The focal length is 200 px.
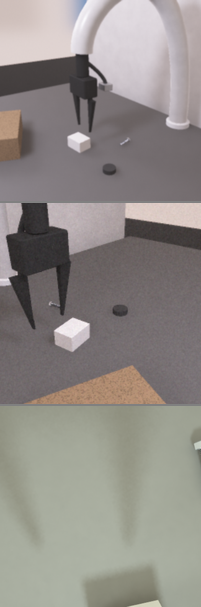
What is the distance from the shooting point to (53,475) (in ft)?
0.572

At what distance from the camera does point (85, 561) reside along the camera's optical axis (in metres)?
0.179

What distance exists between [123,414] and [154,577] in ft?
0.475

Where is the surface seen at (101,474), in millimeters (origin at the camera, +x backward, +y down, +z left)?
(-174, -28, -1)

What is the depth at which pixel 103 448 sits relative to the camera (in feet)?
0.567

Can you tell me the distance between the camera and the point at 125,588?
0.590 ft

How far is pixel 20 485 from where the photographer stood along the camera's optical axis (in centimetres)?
17.5

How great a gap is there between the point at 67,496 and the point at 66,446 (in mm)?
43

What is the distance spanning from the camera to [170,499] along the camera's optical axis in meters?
0.175

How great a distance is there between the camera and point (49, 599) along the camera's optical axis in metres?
0.181

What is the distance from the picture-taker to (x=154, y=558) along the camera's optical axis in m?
0.178

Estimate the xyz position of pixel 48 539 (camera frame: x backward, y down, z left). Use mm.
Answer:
(-178, 29, 45)

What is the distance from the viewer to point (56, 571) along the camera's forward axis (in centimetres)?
17.9

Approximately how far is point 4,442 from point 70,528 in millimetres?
91

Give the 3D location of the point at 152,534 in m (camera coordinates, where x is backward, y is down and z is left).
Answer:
(-0.177, 0.025, -0.046)

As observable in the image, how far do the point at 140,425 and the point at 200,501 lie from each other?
8.4cm
